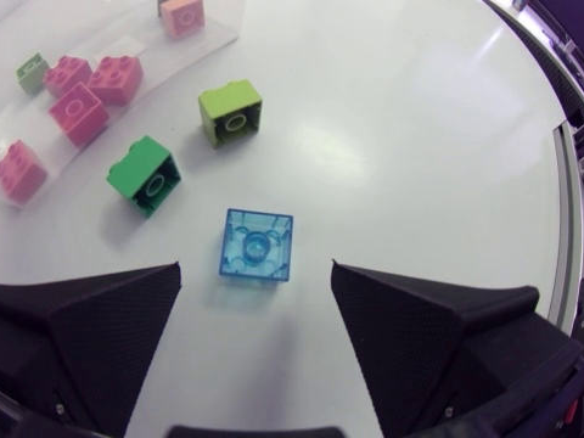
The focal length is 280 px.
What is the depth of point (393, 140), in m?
0.181
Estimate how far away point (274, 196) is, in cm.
15.9
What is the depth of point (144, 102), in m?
0.179
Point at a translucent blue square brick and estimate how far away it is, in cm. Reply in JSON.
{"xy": [257, 235], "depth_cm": 13.0}
